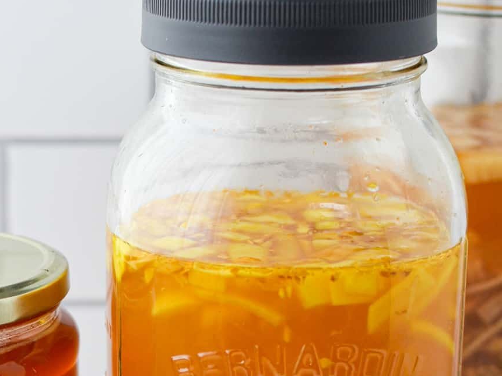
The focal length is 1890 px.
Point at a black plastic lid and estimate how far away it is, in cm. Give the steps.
Position in the image: (287, 14)
Opposite edges: (142, 11), (434, 16)
Apparent size = √((434 - 142)² + (16 - 11)²) = 292 px
True size ≈ 8.6 cm
Distance = focal length · true size / apparent size = 1890 · 8.6 / 292 = 55.7 cm
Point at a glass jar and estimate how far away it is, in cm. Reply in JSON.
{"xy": [286, 348], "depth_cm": 58.7}
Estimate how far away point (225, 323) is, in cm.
59.0
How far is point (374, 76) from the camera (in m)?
0.58
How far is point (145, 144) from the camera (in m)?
0.62
